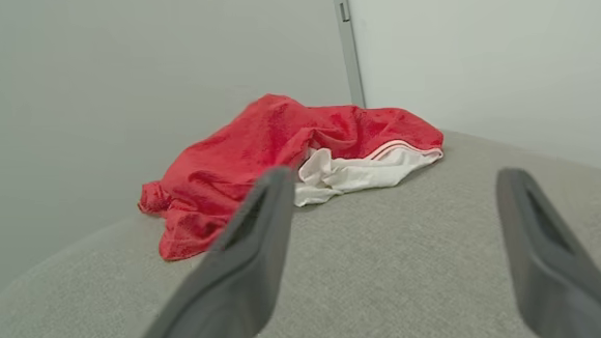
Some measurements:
<question>Guess how far pixel (x=142, y=64) is from the lens.</question>
<answer>About 32.1 inches</answer>
<question>Is the separation between pixel (x=50, y=302) and the camera under 9.7 inches?</question>
<answer>No</answer>
<question>What's the as-the-crow-flies distance from pixel (x=599, y=181) to pixel (x=9, y=276)?</question>
<answer>About 30.9 inches</answer>
